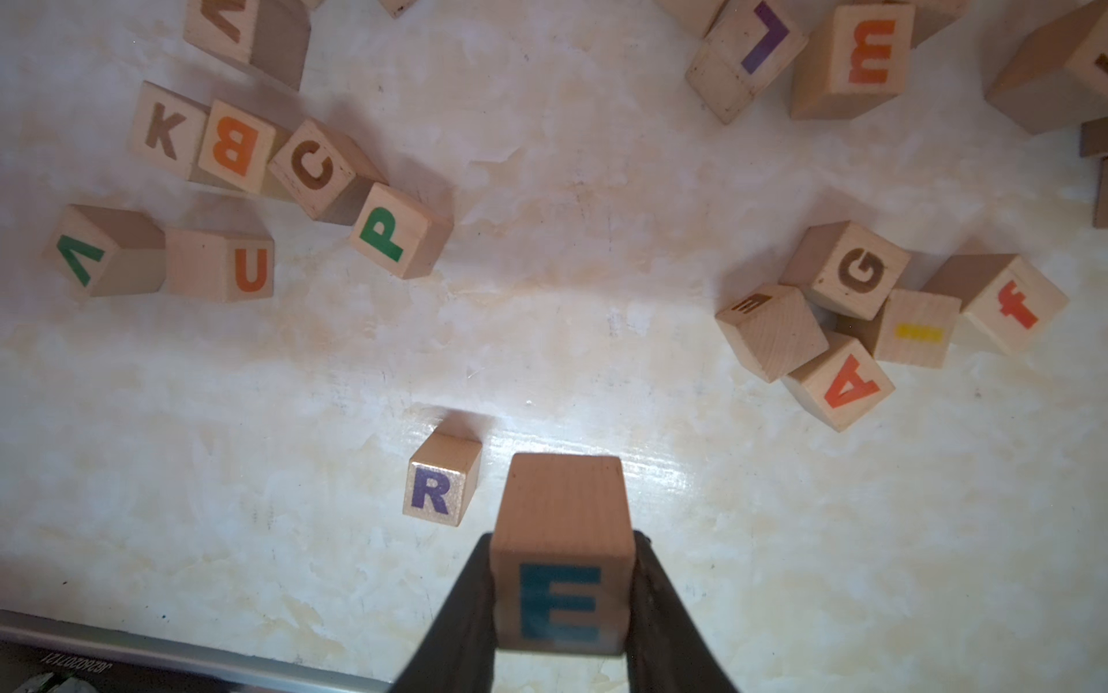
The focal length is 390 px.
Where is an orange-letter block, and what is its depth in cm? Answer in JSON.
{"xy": [840, 383], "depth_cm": 17.0}
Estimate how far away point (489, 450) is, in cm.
21.7
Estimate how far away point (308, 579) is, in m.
0.235
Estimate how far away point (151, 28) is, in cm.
19.5
